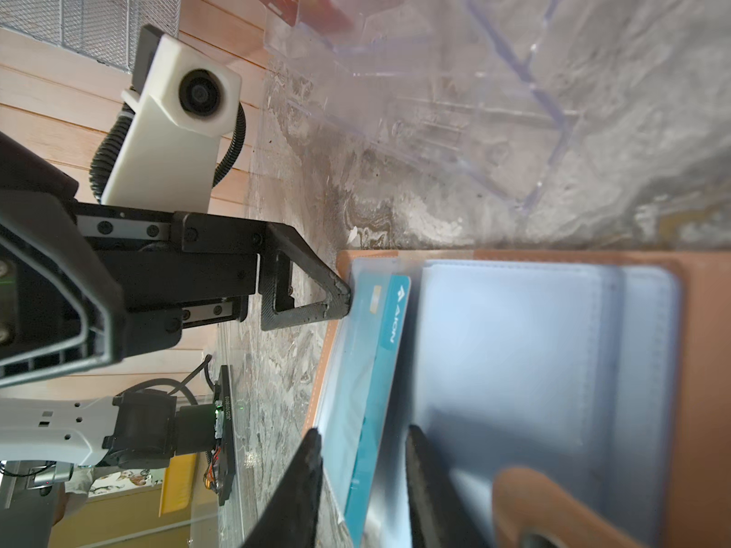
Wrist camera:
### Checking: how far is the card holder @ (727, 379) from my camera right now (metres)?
Close to 0.052 metres.

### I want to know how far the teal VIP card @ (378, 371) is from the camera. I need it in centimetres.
Somewhere near 11.4 centimetres.

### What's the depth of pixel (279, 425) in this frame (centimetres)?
Close to 25.8 centimetres.

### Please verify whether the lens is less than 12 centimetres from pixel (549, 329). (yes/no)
Yes

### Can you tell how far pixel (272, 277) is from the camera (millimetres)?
The camera is 181 millimetres from pixel (272, 277).

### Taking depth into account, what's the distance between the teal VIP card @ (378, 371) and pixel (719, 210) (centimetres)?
Straight line: 9.4 centimetres.

